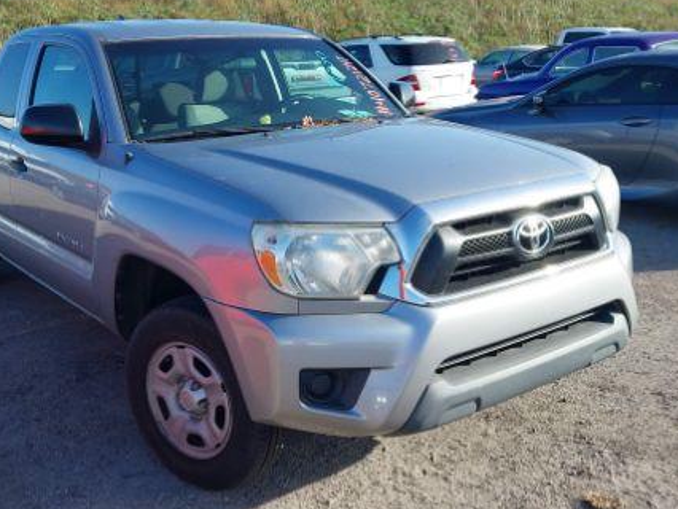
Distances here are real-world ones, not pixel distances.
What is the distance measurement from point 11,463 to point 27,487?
0.25 m

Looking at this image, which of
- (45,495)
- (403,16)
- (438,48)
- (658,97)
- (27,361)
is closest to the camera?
(45,495)

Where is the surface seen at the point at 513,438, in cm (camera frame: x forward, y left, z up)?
(367, -76, -80)

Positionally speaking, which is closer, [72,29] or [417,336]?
[417,336]

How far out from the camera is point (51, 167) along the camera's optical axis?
4053mm

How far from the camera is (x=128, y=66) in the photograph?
389cm

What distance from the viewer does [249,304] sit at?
9.19 ft

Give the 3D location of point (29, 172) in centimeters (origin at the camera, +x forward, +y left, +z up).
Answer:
(433, 167, 44)

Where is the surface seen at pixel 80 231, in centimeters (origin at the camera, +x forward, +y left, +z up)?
(385, 123, 11)

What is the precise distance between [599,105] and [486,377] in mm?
5408

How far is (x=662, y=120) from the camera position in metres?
7.13

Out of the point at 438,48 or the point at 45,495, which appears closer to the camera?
the point at 45,495

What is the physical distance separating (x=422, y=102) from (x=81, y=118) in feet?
38.4

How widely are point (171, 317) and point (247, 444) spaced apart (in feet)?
1.84

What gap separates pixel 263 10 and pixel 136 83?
101ft

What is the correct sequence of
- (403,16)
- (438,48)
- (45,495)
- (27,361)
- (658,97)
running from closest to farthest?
(45,495), (27,361), (658,97), (438,48), (403,16)

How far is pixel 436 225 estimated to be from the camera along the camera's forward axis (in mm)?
2830

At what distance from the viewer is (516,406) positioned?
3.95m

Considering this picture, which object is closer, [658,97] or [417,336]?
[417,336]

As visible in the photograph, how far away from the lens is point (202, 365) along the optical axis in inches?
125

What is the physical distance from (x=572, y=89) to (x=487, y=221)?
17.7 ft

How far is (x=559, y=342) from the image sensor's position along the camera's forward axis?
10.4ft

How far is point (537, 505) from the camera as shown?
318 centimetres
